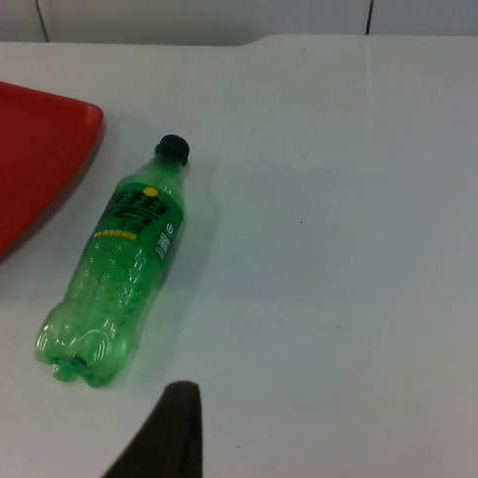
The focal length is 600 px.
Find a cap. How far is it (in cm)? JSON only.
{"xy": [172, 146], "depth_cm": 54.4}
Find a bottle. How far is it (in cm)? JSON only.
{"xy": [88, 336], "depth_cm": 40.5}
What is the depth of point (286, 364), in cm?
43.8
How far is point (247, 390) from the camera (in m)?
0.42
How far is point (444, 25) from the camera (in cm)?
71.3
